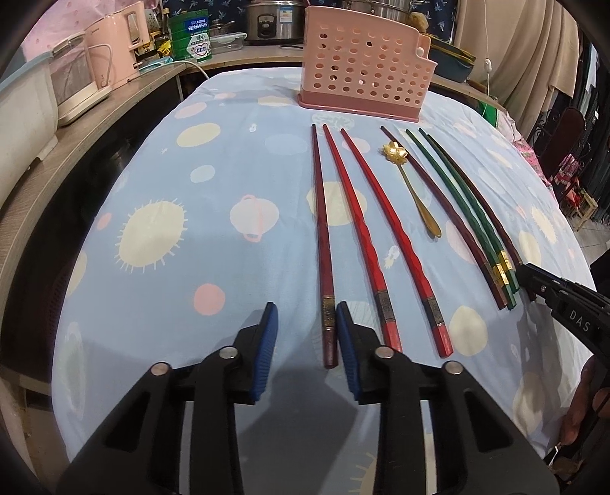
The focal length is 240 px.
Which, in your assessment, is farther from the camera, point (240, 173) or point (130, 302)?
point (240, 173)

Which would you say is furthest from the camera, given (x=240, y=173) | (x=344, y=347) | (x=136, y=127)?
(x=136, y=127)

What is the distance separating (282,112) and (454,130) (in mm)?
277

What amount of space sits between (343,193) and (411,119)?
0.722ft

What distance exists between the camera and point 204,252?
0.143 metres

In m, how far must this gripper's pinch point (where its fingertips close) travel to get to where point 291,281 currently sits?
0.018

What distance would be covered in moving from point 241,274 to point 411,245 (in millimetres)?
115

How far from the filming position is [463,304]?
5.19 inches

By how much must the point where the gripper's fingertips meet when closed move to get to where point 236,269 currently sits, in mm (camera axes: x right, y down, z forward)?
(-42, -21, 7)

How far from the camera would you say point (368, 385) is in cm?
6.4

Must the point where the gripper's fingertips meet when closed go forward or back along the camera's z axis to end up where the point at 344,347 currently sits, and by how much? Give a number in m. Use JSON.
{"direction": "back", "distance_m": 0.036}

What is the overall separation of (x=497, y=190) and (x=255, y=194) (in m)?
0.279

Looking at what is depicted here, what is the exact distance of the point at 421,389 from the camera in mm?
61

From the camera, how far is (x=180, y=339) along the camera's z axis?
110 millimetres

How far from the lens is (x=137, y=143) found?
1.452 feet

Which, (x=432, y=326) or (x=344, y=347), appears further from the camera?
(x=432, y=326)

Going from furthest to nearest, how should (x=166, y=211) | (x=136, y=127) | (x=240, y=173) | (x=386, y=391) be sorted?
1. (x=136, y=127)
2. (x=240, y=173)
3. (x=166, y=211)
4. (x=386, y=391)

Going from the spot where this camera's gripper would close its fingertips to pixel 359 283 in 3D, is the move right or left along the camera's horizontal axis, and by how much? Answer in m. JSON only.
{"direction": "right", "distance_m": 0.033}

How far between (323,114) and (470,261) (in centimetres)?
23.3

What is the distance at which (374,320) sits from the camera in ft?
0.410

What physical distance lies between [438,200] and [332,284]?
13.5 centimetres

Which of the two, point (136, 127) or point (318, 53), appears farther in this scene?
point (136, 127)

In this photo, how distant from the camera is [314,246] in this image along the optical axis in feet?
0.494

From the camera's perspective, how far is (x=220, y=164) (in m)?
0.193

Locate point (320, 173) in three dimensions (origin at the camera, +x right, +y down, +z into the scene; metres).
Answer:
(0.012, -0.062, 0.190)

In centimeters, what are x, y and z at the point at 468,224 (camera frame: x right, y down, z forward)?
(14.6, -2.0, 17.4)

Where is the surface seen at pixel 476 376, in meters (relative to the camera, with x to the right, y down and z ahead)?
(0.108, 0.082, 0.102)
